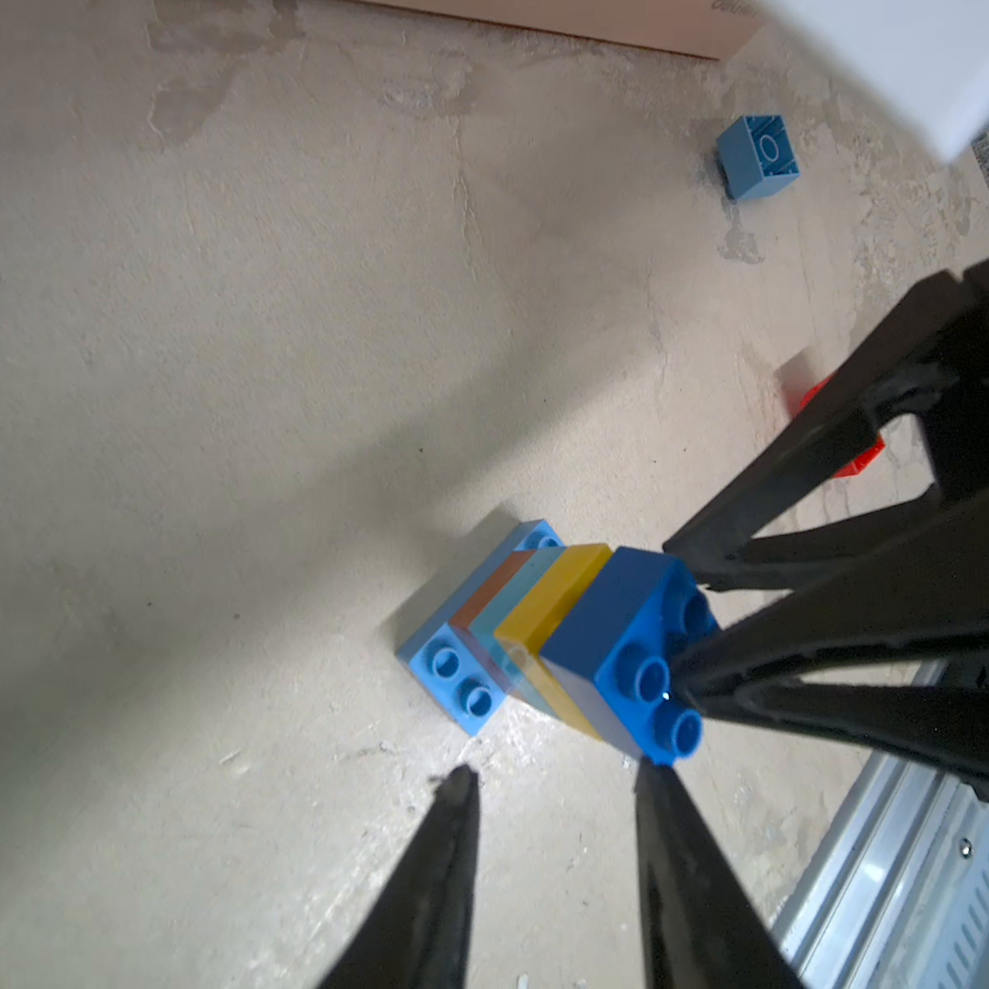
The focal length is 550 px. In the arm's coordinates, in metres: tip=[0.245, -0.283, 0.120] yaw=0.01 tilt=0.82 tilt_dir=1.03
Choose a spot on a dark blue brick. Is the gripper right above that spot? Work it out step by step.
Dark blue brick: at (624, 642)
Where the gripper would land: (419, 705)
Gap right in the image ~ 0.018 m
Gap up in the image ~ 0.022 m
Image right, in the arm's axes = (cos(yaw), sin(yaw)) = (cos(0.01), sin(0.01)) = (1.000, 0.010)
Image up, in the arm's axes = (-sin(yaw), cos(yaw)) = (-0.010, 1.000)
Move = gap right * image right + gap up * image up = 0.018 * (1.000, 0.010) + 0.022 * (-0.010, 1.000) = (0.018, 0.022) m
Goal = tip + move = (0.245, -0.283) + (0.018, 0.022) = (0.263, -0.261) m
Distance to move = sqrt(0.018**2 + 0.022**2) = 0.028 m
Lined up (within 0.02 m)? 0.028 >= 0.02, so no
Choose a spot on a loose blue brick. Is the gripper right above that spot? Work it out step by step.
Loose blue brick: at (756, 159)
Where the gripper would land: (419, 705)
Gap right in the image ~ 0.148 m
Gap up in the image ~ 0.232 m
Image right, in the arm's axes = (cos(yaw), sin(yaw)) = (cos(0.01), sin(0.01)) = (1.000, 0.010)
Image up, in the arm's axes = (-sin(yaw), cos(yaw)) = (-0.010, 1.000)
Move = gap right * image right + gap up * image up = 0.148 * (1.000, 0.010) + 0.232 * (-0.010, 1.000) = (0.146, 0.233) m
Goal = tip + move = (0.245, -0.283) + (0.146, 0.233) = (0.391, -0.050) m
Distance to move = sqrt(0.146**2 + 0.233**2) = 0.275 m
Lined up (within 0.02 m)? 0.275 >= 0.02, so no
